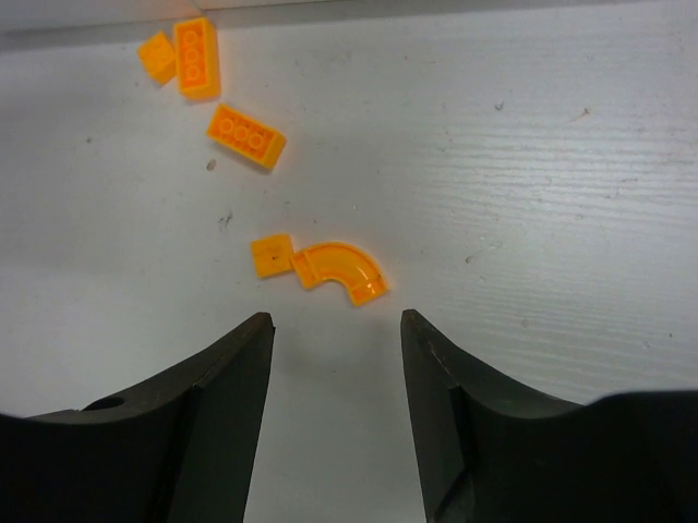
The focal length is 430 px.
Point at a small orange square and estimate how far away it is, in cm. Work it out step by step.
Pixel: (271, 256)
Edge pixels: (253, 259), (293, 251)
Size in pixels = sqrt((293 - 253)^2 + (259 - 251)^2) = 41 px
Real size: about 1.9 cm
Depth = focal length * real size / size in pixels = 430 * 1.9 / 41 = 19.9 cm
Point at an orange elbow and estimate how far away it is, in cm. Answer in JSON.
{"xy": [340, 271], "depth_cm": 18.4}
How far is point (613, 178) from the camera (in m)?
0.163
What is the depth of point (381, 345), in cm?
18.3
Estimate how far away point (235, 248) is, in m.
0.197
